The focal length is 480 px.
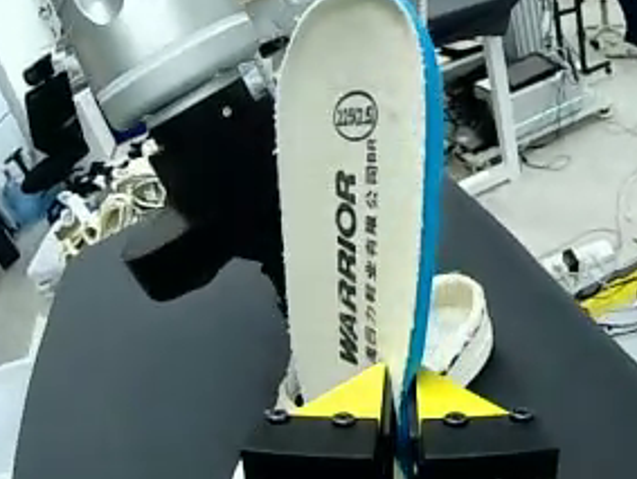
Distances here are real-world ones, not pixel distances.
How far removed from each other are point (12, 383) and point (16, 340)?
5.797 feet

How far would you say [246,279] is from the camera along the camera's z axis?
0.61 meters

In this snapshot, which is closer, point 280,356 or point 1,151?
point 280,356

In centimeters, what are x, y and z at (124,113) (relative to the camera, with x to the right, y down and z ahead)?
(-10.1, -6.1, 22.3)

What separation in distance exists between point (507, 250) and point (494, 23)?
1.16 meters

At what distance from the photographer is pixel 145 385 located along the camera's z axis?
525 mm

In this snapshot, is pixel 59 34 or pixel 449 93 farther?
pixel 59 34

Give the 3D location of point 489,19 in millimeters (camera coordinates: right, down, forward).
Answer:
(525, -700, 1320)

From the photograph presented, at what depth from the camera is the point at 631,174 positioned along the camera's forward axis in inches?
60.87

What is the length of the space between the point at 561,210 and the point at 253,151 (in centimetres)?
159.3

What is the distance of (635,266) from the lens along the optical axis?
120.1 cm

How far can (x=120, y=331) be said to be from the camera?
2.044 ft

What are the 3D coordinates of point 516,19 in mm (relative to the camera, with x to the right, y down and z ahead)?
(821, -942, 1742)

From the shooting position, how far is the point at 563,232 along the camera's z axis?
1.47 metres

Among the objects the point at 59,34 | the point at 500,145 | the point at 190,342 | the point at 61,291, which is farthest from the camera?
the point at 59,34

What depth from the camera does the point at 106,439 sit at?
0.48 m

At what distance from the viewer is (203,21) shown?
21.0cm

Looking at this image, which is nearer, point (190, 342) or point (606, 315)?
point (190, 342)

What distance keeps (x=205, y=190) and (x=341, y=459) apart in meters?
0.18

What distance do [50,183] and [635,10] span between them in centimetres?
390.1

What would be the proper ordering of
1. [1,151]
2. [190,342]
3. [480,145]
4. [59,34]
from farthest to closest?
[59,34]
[1,151]
[480,145]
[190,342]

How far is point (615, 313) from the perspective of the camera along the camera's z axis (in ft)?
3.46

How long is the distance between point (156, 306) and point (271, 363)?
0.767 feet
